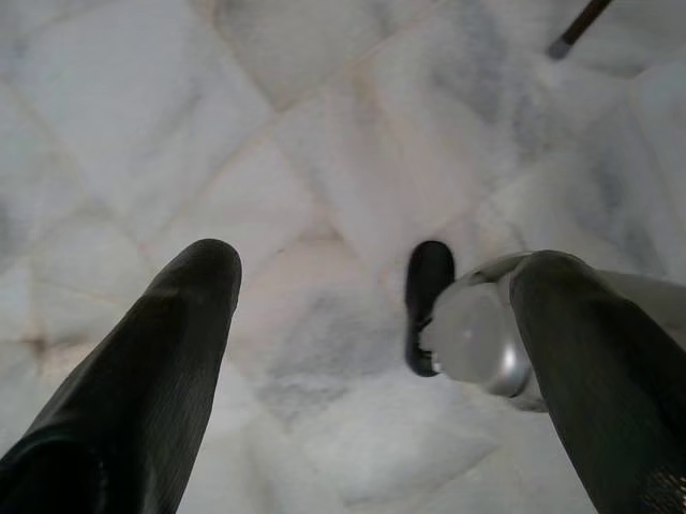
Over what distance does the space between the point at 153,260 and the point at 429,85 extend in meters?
0.473

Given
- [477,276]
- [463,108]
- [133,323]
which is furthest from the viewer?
[463,108]

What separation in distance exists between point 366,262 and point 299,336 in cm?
14.4

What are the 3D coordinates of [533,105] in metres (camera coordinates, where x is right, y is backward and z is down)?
(0.271, -0.604, -0.217)

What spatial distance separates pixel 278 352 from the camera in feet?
2.070

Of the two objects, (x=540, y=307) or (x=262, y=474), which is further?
(x=262, y=474)

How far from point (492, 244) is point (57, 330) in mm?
655

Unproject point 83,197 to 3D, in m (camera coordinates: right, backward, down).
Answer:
(-0.381, -0.636, -0.090)

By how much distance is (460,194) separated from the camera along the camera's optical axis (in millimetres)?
614

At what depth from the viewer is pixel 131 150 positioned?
629mm

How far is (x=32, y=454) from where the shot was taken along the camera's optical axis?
0.206 ft

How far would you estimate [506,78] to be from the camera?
0.604 metres

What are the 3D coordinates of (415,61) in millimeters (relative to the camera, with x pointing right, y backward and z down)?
(105, -607, -279)

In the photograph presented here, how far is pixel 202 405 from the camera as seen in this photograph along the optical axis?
7.6cm

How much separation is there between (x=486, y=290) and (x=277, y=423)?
0.451 meters

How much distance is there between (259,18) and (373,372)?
20.99 inches

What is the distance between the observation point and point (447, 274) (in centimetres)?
59.6

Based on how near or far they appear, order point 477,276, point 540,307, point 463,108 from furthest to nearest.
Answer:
point 463,108 → point 477,276 → point 540,307

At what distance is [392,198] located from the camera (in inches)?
24.31

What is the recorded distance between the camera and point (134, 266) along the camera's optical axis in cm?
63.7

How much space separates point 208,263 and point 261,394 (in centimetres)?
58.5

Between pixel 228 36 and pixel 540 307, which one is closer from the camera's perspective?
pixel 540 307

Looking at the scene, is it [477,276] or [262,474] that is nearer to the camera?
[477,276]
